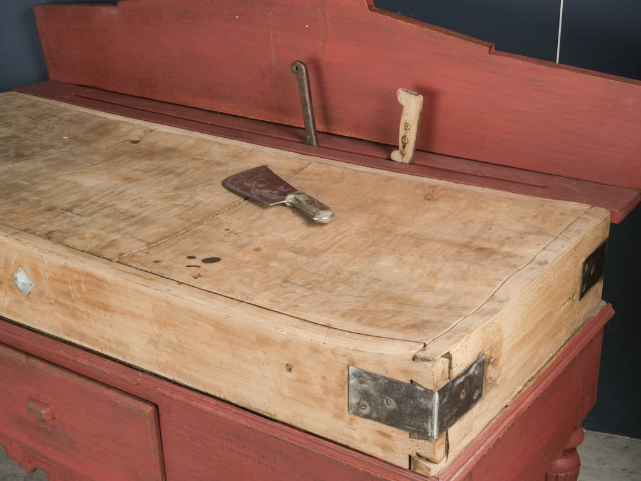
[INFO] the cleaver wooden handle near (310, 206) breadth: 0.04 m.
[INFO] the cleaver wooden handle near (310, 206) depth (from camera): 2.67 m.
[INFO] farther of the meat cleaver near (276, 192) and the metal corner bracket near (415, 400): The meat cleaver.
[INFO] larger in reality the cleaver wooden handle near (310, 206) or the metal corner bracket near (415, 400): The metal corner bracket.
